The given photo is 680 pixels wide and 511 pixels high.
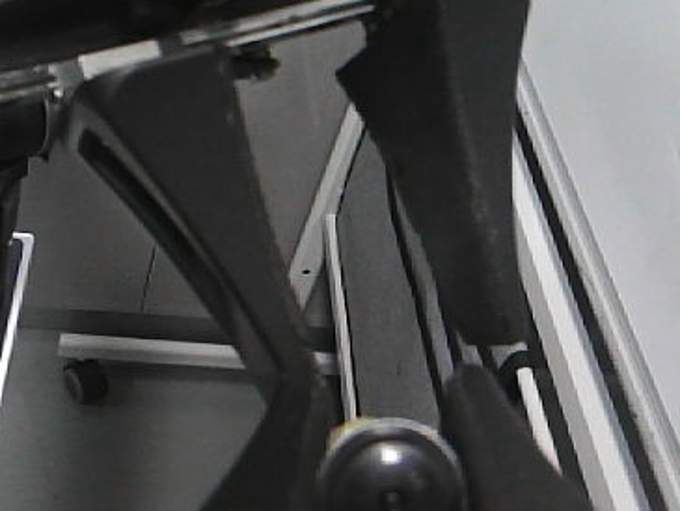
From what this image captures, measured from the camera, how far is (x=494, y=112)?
0.559ft

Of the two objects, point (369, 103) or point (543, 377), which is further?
point (543, 377)

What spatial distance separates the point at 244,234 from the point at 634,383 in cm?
32.9

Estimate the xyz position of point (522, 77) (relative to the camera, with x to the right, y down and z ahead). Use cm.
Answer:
(11.9, -11.6, 58.3)

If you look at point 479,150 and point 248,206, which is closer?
point 248,206

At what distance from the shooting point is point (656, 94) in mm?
439

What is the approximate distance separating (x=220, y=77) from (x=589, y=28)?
1.360 feet

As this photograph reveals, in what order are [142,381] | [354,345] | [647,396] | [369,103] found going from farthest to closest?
[142,381] > [354,345] > [647,396] > [369,103]

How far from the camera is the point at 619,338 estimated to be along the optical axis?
448 mm

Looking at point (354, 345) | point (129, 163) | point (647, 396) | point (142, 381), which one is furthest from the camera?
point (142, 381)

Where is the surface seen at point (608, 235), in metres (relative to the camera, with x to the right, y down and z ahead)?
(0.141, -0.010, 0.473)

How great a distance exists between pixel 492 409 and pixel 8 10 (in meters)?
0.092

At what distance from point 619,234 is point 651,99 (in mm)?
70

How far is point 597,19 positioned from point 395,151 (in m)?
0.353

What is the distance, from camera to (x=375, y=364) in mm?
833

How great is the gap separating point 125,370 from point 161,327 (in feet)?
0.343

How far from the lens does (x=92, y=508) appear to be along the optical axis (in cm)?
119.3

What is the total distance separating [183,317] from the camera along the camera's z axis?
49.60 inches

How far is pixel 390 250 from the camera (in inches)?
32.18

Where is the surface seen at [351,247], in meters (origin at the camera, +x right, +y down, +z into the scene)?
(0.012, -0.009, 0.946)

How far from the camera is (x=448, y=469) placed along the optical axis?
0.087m

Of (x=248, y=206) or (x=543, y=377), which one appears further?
(x=543, y=377)

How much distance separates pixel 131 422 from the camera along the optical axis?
1.288 meters
